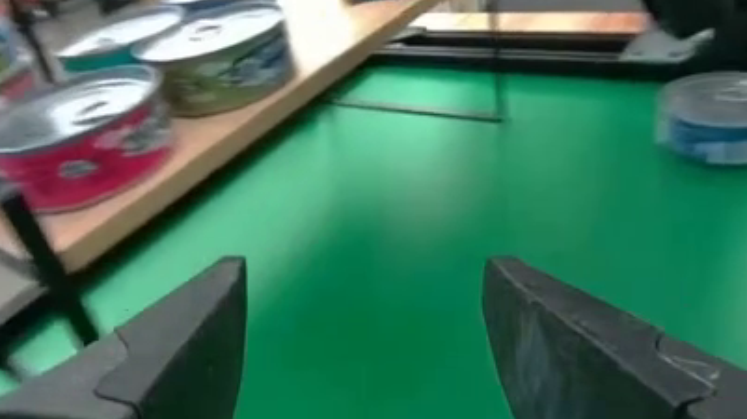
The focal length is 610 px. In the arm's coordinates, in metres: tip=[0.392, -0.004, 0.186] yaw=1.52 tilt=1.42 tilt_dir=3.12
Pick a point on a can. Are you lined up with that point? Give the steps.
Can: pixel (727, 110)
Spot straight below the gripper: below the image
Offset right in the image ≈ 0.254 m
Offset up in the image ≈ 0.297 m
Image right, in the arm's axes = (cos(yaw), sin(yaw)) = (cos(1.52), sin(1.52)) = (0.051, 0.999)
Image up, in the arm's axes = (-sin(yaw), cos(yaw)) = (-0.999, 0.051)
Move = offset right × image right + offset up × image up = 0.254 × (0.051, 0.999) + 0.297 × (-0.999, 0.051) = (-0.284, 0.269) m
New position = tip + move = (0.392, -0.004) + (-0.284, 0.269) = (0.108, 0.265) m
Length of the move = √((-0.284)² + 0.269²) = 0.391 m
Lined up (within 0.02 m)? 0.391 ≥ 0.02, so no
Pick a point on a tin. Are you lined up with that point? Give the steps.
Tin: pixel (222, 56)
Spot straight below the gripper: below the image
Offset right in the image ≈ -0.059 m
Offset up in the image ≈ 0.205 m
Image right, in the arm's axes = (cos(yaw), sin(yaw)) = (cos(1.52), sin(1.52)) = (0.051, 0.999)
Image up, in the arm's axes = (-sin(yaw), cos(yaw)) = (-0.999, 0.051)
Move = offset right × image right + offset up × image up = -0.059 × (0.051, 0.999) + 0.205 × (-0.999, 0.051) = (-0.208, -0.048) m
New position = tip + move = (0.392, -0.004) + (-0.208, -0.048) = (0.184, -0.052) m
Length of the move = √((-0.208)² + (-0.048)²) = 0.213 m
Lined up (within 0.02 m)? 0.213 ≥ 0.02, so no
